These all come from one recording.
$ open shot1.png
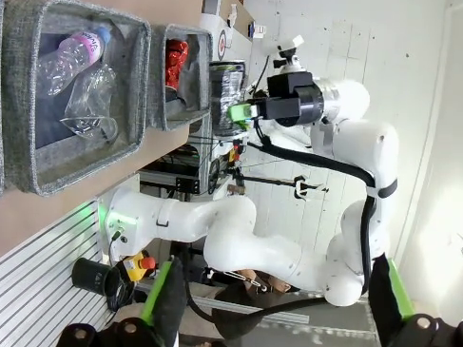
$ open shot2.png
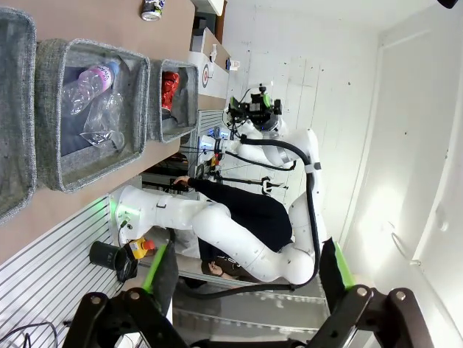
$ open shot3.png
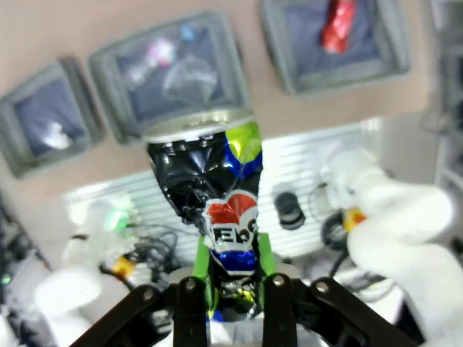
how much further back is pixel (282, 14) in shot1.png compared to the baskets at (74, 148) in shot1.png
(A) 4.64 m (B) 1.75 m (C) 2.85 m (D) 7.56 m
(C) 2.85 m
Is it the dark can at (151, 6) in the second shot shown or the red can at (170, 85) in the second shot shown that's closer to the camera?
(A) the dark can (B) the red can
(A) the dark can
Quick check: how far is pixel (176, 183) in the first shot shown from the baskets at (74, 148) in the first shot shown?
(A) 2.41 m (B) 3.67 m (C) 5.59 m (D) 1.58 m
(D) 1.58 m
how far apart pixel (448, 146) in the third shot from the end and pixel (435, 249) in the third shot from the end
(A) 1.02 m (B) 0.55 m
(A) 1.02 m
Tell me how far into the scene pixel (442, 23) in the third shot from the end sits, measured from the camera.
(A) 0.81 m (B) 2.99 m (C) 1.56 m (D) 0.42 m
(B) 2.99 m
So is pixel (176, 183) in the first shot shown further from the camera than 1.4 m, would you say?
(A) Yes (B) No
(A) Yes
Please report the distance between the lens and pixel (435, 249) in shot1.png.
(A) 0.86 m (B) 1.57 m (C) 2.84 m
(C) 2.84 m
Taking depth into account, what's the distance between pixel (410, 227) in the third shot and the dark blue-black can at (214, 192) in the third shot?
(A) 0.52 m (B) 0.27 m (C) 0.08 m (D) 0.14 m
(A) 0.52 m
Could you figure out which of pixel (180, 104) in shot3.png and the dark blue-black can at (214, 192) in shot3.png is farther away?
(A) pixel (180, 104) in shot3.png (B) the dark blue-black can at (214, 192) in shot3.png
(A) pixel (180, 104) in shot3.png
